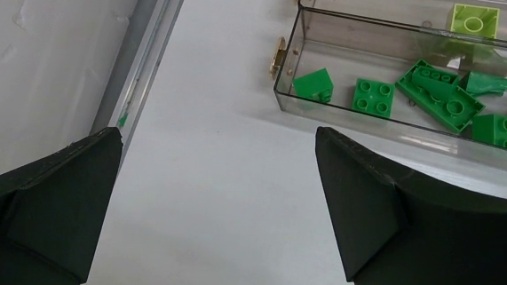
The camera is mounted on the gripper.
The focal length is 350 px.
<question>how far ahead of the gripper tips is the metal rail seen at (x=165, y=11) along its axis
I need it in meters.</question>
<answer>Estimated 0.263 meters.</answer>
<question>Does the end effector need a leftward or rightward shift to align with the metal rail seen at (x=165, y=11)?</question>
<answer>Left!</answer>
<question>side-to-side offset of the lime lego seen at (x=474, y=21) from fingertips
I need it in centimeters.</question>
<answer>Just about 20.3 centimeters right.</answer>
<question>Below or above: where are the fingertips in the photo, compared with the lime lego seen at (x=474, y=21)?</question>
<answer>The fingertips appear below the lime lego seen at (x=474, y=21) in the photo.</answer>
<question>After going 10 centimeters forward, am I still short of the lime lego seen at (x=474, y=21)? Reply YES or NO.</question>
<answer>YES</answer>
